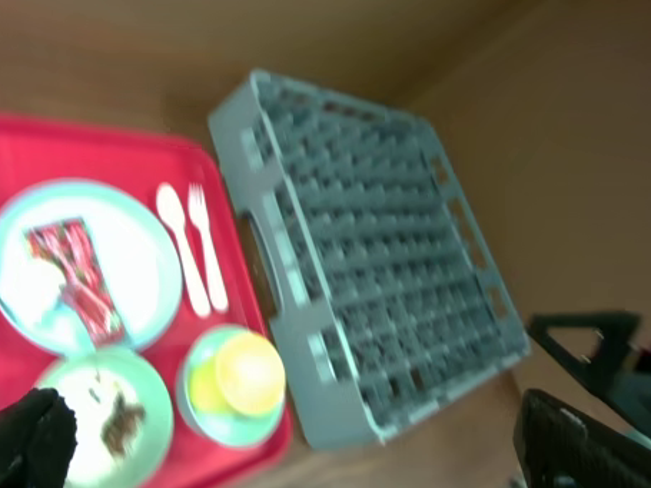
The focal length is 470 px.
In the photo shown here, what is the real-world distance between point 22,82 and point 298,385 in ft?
1.537

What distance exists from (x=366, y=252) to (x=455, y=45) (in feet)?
1.801

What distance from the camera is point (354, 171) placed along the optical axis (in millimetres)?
757

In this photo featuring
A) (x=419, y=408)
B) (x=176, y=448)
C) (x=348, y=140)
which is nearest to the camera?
(x=176, y=448)

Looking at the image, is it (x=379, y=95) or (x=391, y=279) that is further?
(x=379, y=95)

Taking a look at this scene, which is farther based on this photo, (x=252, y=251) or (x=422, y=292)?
(x=422, y=292)

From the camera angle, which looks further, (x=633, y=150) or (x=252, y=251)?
(x=633, y=150)

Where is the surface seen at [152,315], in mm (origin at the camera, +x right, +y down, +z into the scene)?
(-182, 75, 475)

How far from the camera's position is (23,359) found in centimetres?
38.3

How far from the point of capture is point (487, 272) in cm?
88.1

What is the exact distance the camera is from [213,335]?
0.467m

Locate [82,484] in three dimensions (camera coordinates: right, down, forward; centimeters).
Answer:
(-20.5, 20.3, 37.4)

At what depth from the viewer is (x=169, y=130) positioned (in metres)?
0.608

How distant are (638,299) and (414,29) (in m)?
0.621

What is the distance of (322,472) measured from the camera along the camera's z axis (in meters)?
0.553

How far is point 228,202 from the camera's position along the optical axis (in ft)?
2.067

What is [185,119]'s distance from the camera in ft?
2.084

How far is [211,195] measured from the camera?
23.67 inches

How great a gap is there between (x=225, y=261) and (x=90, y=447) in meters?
0.261

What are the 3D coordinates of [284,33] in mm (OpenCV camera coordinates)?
(-68, -341, 751)

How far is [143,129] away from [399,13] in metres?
0.498

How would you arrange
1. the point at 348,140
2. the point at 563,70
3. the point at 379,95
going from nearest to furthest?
the point at 348,140
the point at 563,70
the point at 379,95

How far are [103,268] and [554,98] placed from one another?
33.19 inches
